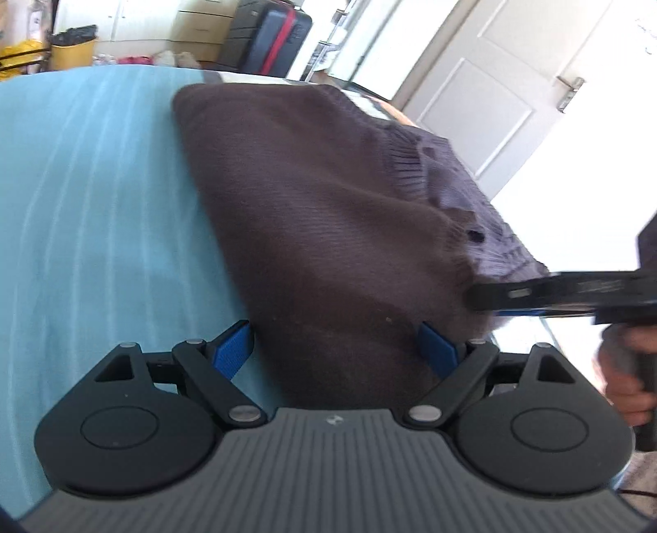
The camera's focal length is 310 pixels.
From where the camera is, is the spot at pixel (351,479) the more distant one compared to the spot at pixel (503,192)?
No
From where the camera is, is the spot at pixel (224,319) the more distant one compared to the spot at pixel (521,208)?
No
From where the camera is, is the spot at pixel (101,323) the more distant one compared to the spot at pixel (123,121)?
No
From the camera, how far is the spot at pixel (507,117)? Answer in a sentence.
The image puts the spot at pixel (507,117) at a depth of 1332 mm.
